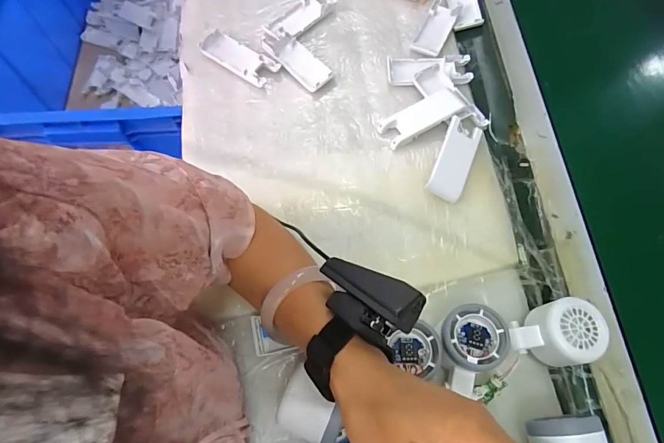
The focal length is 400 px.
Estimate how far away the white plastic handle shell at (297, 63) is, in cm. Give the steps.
Endpoints: (265, 34), (325, 86)
Real size ≈ 10.1 cm
Apparent size = √((325 - 265)² + (86 - 34)²) = 79 px
Distance from the camera = focal length × real size / apparent size = 400 × 10.1 / 79 = 51.1 cm
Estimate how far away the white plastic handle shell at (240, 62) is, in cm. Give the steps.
Endpoints: (205, 37), (274, 74)
Real size ≈ 9.9 cm
Apparent size = √((274 - 205)² + (74 - 37)²) = 78 px
Distance from the camera = focal length × real size / apparent size = 400 × 9.9 / 78 = 50.8 cm
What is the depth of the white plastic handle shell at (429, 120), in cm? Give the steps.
Endpoints: (383, 137), (461, 95)
Real size ≈ 10.5 cm
Apparent size = √((461 - 383)² + (137 - 95)²) = 89 px
Distance from the camera = focal length × real size / apparent size = 400 × 10.5 / 89 = 47.2 cm
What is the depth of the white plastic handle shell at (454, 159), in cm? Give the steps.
Endpoints: (471, 117), (440, 199)
Real size ≈ 10.0 cm
Apparent size = √((471 - 440)² + (199 - 117)²) = 88 px
Distance from the camera = focal length × real size / apparent size = 400 × 10.0 / 88 = 45.5 cm
